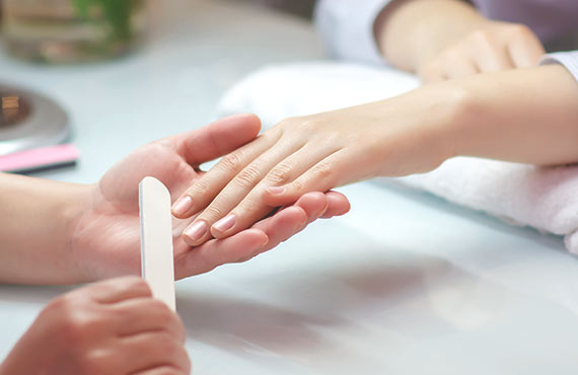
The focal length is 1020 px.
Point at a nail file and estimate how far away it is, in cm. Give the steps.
Position in the image: (157, 239)
Edge pixels: (151, 177), (172, 310)
Apparent span = √((172 - 151)² + (310 - 177)²) = 135 px
Actual span ≈ 8.3 cm
Distance from the camera = focal length × actual span / apparent span = 1020 × 8.3 / 135 = 62.7 cm
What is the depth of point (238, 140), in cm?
73.9
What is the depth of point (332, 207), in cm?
67.4
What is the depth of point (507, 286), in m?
0.729
